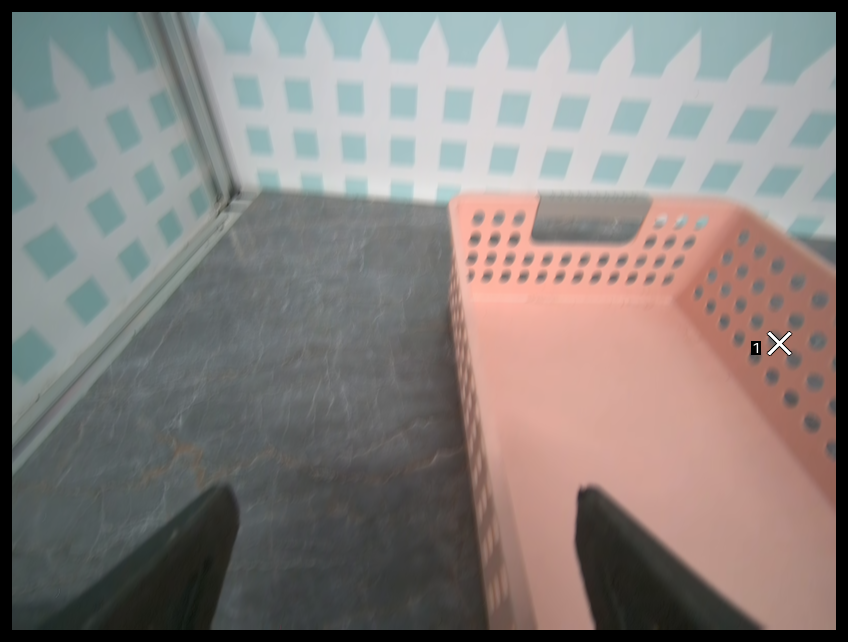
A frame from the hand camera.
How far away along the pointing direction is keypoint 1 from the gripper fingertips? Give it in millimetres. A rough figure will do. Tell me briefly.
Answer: About 121 millimeters.
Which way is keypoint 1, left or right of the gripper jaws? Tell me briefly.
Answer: Right, I think.
